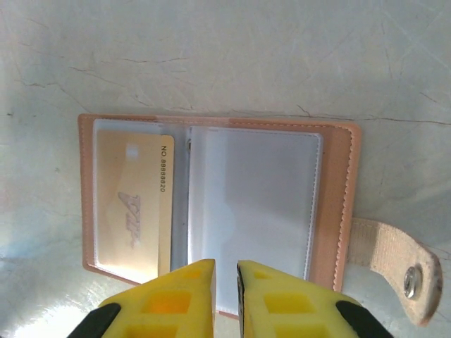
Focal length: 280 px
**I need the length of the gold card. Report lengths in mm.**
91 millimetres

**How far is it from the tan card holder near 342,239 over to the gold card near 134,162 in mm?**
115 millimetres

